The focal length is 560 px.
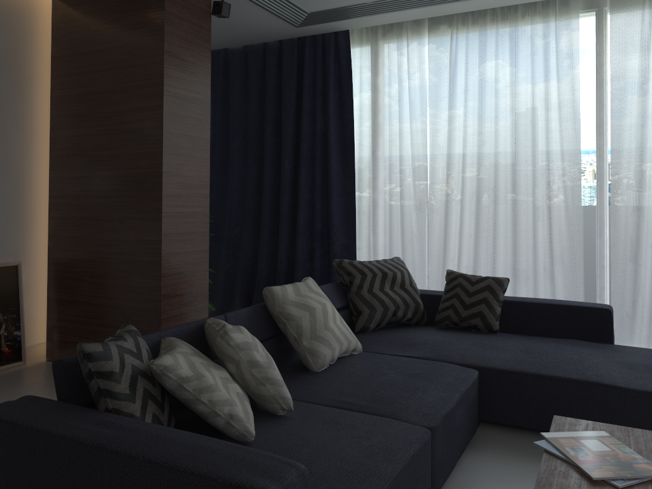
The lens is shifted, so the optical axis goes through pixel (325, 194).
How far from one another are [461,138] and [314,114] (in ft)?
4.18

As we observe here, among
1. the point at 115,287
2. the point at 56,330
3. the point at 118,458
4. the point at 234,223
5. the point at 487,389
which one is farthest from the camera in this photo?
the point at 234,223

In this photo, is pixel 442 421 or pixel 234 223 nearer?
pixel 442 421

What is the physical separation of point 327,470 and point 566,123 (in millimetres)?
3219

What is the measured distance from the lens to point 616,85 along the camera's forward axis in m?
3.82

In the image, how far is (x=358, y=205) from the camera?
185 inches

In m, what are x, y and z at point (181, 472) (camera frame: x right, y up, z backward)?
(-0.32, -0.62, -1.25)

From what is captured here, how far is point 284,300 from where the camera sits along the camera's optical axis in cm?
268

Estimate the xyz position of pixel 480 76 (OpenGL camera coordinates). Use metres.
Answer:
(1.16, 0.89, -4.24)

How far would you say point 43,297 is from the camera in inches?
158

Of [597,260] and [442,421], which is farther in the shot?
[597,260]

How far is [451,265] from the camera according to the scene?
4.36 m

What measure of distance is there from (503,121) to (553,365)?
205 centimetres

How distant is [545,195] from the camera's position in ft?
13.3

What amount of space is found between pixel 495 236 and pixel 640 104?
4.30 ft

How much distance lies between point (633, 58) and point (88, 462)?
3928 mm

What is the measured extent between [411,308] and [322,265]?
136 centimetres

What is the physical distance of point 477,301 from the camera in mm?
3464

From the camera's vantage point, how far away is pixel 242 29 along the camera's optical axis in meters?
4.68

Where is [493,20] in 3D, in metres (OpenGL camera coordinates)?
(1.27, 1.32, -4.27)

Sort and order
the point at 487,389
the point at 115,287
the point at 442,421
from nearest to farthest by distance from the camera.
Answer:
1. the point at 442,421
2. the point at 487,389
3. the point at 115,287

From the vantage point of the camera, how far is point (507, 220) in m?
4.20

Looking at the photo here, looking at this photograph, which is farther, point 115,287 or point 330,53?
point 330,53
